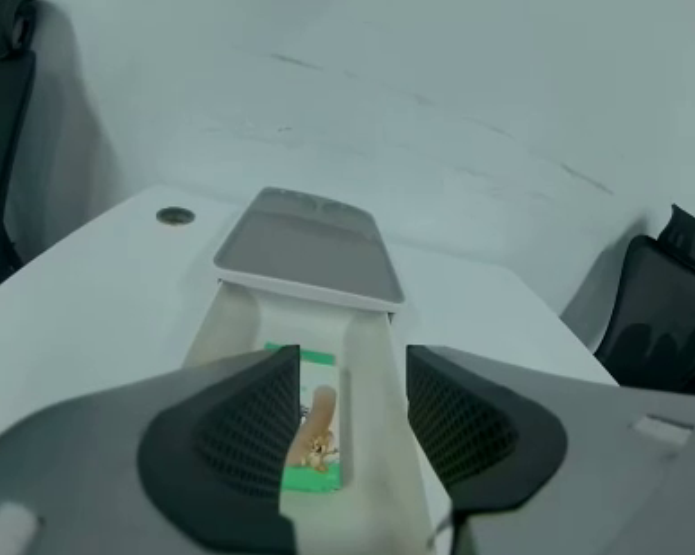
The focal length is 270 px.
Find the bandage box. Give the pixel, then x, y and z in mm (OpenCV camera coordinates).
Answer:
(316, 430), at (-23, 115, 198)

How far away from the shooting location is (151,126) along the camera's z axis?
429 millimetres

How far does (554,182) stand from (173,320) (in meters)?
0.836

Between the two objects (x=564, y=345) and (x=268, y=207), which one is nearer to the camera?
(x=268, y=207)

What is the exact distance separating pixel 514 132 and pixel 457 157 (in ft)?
0.517

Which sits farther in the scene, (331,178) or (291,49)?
(331,178)

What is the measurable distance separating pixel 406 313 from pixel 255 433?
0.355 metres

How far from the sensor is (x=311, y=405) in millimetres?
214

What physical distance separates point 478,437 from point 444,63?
0.587 metres

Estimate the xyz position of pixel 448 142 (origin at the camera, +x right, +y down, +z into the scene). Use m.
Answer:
(0.214, -0.278, 0.498)

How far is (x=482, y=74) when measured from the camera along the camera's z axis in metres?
0.416

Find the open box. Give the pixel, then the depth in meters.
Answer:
[387, 392], 0.227 meters

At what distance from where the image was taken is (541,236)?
25.96 inches

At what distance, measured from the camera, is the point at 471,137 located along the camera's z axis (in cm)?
49.4

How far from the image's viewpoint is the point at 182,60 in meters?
0.362

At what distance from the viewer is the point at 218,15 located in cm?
32.1

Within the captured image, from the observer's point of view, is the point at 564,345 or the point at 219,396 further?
the point at 564,345

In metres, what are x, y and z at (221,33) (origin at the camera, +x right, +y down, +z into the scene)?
(-0.241, -0.432, 0.343)

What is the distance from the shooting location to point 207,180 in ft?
1.671
